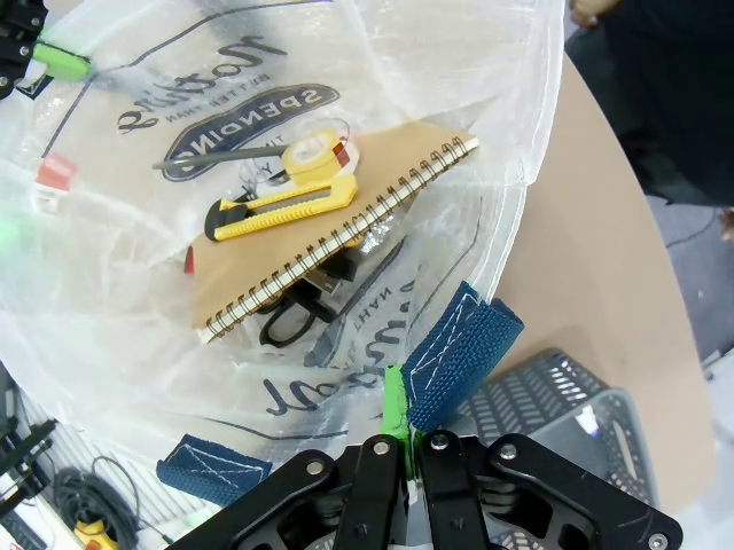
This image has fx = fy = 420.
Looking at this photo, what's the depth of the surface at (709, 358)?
1305 millimeters

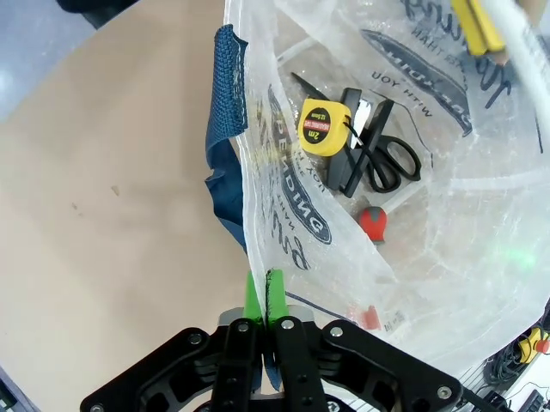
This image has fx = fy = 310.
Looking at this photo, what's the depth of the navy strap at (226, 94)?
123 millimeters

